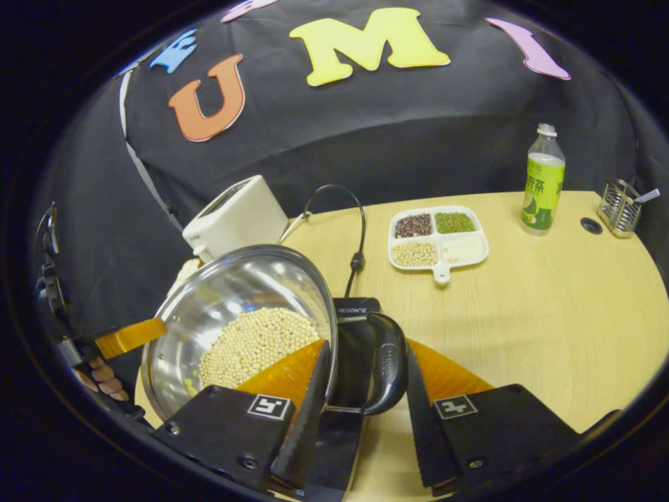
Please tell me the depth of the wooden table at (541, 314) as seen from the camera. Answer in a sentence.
The camera is separated from the wooden table at (541, 314) by 6.9 inches.
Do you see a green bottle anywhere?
yes
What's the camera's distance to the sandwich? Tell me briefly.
I can't see the sandwich here.
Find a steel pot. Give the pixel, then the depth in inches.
(242, 286), 9.8 inches
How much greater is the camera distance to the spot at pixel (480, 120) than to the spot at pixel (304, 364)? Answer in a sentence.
The depth of the spot at pixel (480, 120) minus the depth of the spot at pixel (304, 364) comes out to 10.0 inches.
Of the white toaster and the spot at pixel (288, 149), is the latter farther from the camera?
yes
